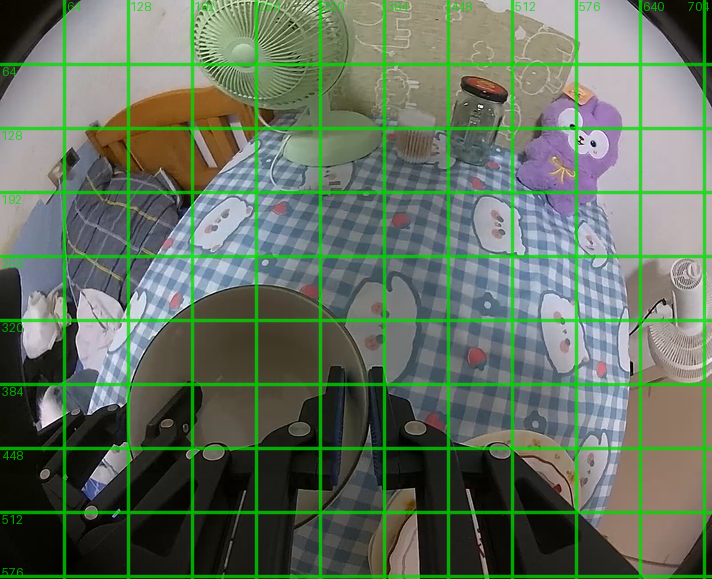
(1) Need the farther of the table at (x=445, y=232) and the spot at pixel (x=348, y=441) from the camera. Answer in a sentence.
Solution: Depth comparison of the table at (x=445, y=232) and the spot at pixel (x=348, y=441): the farther is the table at (x=445, y=232).
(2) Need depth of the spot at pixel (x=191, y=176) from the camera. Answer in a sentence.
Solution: Seen from the camera, the spot at pixel (x=191, y=176) lies at a depth of 734 mm.
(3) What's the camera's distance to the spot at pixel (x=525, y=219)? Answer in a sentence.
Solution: The camera sees the spot at pixel (x=525, y=219) at a depth of 329 mm.
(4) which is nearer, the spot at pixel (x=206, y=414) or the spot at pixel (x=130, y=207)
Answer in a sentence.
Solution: Of the two, the spot at pixel (x=206, y=414) and the spot at pixel (x=130, y=207), the one nearest the camera is the spot at pixel (x=206, y=414).
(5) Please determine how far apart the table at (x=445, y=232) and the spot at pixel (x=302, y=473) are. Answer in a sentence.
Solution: In the real scene, the table at (x=445, y=232) and the spot at pixel (x=302, y=473) are separated by 319 mm, point to point.
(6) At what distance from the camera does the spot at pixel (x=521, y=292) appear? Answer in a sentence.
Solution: The estimated depth of the spot at pixel (x=521, y=292) from the camera is 283 mm.
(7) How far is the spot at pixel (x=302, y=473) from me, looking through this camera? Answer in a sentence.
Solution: Measured from the camera, the spot at pixel (x=302, y=473) is 65 mm away.
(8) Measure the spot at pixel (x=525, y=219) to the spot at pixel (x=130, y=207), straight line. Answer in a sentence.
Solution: The distance separating the spot at pixel (x=525, y=219) and the spot at pixel (x=130, y=207) is roughly 1053 mm.
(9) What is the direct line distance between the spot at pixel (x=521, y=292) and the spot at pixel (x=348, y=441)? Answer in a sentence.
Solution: The spot at pixel (x=348, y=441) lies at a distance from the spot at pixel (x=521, y=292) of about 280 mm.
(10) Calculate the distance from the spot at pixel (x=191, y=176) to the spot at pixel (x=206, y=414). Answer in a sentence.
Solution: The distance separating the spot at pixel (x=191, y=176) and the spot at pixel (x=206, y=414) is roughly 904 mm.
